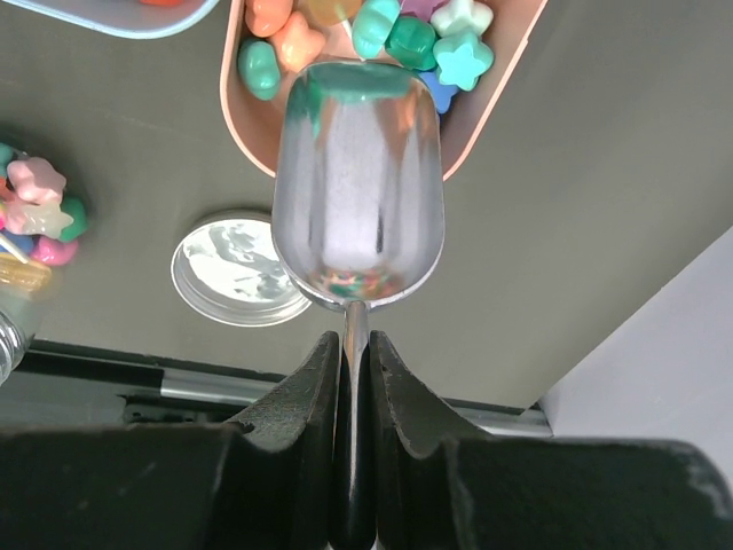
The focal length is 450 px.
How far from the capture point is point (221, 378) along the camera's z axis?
0.37 meters

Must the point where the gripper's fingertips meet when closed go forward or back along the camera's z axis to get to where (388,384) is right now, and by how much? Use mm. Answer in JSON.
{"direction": "back", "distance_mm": 51}

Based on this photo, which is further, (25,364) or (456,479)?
(25,364)

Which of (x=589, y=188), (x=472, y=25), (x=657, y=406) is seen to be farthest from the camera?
(x=657, y=406)

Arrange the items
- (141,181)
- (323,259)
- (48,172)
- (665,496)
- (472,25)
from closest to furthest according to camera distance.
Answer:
(665,496)
(323,259)
(472,25)
(48,172)
(141,181)

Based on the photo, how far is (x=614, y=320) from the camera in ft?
1.16

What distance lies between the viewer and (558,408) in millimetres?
462

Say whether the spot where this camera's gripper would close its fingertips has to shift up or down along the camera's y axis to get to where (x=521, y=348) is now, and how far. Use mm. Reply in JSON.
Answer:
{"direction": "down", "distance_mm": 37}

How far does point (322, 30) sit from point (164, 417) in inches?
12.73

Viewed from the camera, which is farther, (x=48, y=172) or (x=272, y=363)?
(x=272, y=363)

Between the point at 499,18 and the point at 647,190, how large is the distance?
15.6cm

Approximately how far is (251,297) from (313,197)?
17.0 centimetres

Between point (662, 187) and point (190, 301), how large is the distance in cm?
29.4

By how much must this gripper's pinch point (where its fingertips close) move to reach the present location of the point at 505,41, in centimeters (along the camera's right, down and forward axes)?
(5.7, -11.0, 2.0)

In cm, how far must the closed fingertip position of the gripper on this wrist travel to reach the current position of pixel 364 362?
3.3

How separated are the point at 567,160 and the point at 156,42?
8.31 inches

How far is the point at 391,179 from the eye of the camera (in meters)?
0.14

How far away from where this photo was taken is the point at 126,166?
0.22 metres

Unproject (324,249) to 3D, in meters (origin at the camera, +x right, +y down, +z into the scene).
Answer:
(-0.012, -0.009, 0.131)

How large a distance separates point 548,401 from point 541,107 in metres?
0.35

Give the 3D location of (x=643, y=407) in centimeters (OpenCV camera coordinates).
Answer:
(23.6, 11.0, 37.9)

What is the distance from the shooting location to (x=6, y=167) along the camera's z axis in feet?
0.65

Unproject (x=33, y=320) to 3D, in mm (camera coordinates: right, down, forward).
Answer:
(-162, 20, 216)

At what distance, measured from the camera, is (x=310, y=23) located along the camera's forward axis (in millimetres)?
184

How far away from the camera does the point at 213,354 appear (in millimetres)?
332

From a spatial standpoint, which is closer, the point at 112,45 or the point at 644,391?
the point at 112,45

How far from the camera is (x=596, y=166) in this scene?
0.25 m
